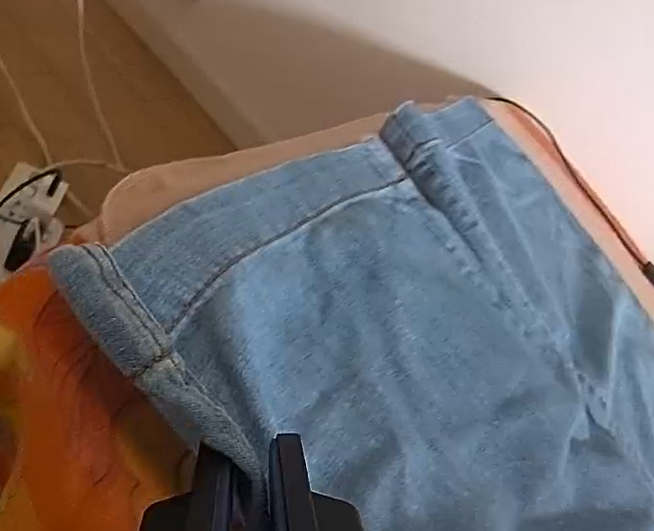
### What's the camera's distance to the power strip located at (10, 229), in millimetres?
The power strip located at (10, 229) sits about 478 millimetres away.

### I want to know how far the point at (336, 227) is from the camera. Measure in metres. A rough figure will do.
It's 0.24 metres away.

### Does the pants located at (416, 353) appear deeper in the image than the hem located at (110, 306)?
yes

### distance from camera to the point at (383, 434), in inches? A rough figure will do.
Depth: 7 inches.

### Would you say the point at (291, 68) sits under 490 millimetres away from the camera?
no

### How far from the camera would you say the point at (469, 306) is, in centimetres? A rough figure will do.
Somewhere near 26 centimetres.

